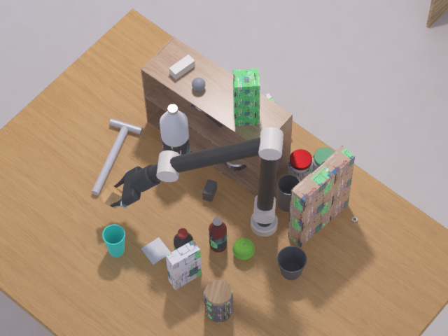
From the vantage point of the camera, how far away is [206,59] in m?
4.151

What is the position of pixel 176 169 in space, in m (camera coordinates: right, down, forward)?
(-0.139, 0.003, 3.912)

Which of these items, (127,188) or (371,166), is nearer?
(127,188)

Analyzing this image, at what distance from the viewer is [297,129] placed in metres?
4.382

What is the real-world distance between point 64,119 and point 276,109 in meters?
0.779

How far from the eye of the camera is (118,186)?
4.137m

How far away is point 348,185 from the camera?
4.110 m

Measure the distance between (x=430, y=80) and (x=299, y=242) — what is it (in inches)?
57.70

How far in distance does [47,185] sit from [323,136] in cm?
134.8

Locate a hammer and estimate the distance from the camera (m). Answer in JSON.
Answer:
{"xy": [115, 150], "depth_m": 4.322}

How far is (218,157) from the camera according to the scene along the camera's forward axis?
383.5 centimetres

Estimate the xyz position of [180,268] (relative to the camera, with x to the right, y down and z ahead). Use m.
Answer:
(-0.132, 0.302, 3.992)

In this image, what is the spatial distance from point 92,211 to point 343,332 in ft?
2.911

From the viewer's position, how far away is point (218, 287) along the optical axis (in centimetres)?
395.2

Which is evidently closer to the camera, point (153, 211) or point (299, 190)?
point (299, 190)

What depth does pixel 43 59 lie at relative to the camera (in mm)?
5422

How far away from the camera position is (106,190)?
4.129 metres

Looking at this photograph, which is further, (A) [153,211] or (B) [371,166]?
(B) [371,166]
